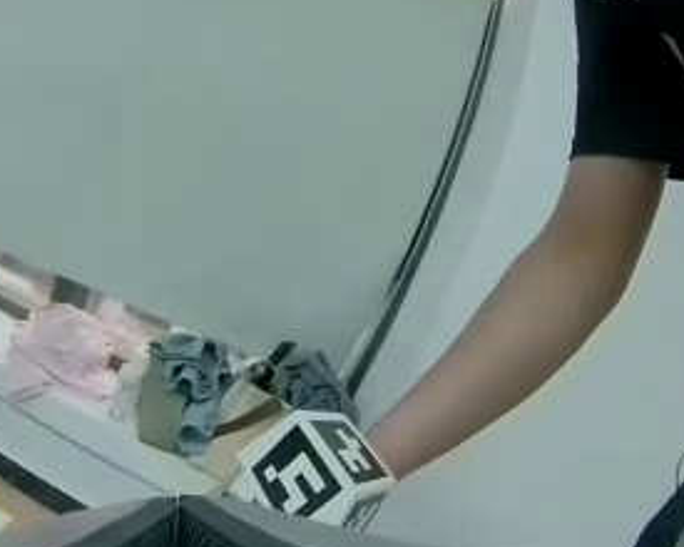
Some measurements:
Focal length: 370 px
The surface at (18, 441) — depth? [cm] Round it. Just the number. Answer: 69
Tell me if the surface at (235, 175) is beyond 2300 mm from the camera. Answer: No.
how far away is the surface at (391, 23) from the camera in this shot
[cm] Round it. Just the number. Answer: 108
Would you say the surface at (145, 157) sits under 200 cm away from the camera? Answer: Yes.
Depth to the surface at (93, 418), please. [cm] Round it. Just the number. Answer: 74
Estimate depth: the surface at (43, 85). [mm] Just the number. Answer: 879
